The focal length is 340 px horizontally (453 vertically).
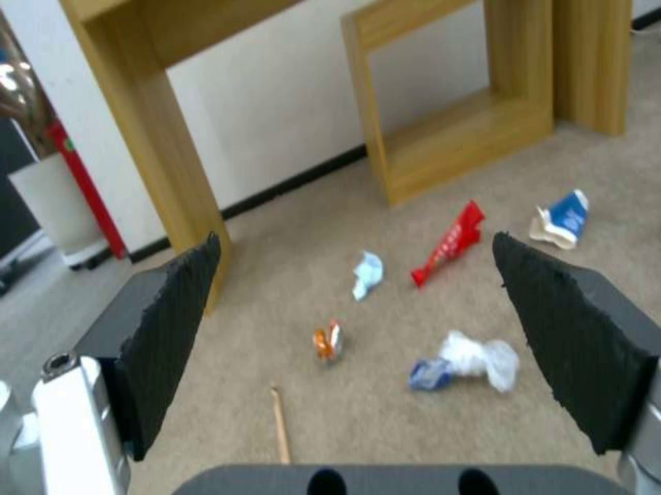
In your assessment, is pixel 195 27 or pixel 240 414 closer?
pixel 240 414

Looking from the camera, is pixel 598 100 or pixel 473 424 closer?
pixel 473 424

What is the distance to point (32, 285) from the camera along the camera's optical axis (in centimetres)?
202.1

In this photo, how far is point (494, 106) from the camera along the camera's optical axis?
1229 millimetres

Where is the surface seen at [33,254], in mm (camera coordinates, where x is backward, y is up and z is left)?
(-2510, -59, 2299)

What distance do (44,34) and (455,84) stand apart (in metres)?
1.734

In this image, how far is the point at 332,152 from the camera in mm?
1562

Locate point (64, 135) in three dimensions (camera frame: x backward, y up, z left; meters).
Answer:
(-1.572, 0.397, 1.289)

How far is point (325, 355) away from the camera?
2.328ft

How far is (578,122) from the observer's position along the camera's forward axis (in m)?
1.078

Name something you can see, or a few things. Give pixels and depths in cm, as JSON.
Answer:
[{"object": "white-blue crumpled wrapper", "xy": [467, 360], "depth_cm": 56.0}]

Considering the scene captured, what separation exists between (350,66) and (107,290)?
1.335 m

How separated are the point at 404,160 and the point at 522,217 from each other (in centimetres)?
42.4

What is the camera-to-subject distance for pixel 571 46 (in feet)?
3.368

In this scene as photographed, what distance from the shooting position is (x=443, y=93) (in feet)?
4.936

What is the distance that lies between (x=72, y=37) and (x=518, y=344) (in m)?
1.753

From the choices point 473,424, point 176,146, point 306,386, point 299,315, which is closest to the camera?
point 473,424

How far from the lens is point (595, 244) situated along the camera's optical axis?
2.318 ft
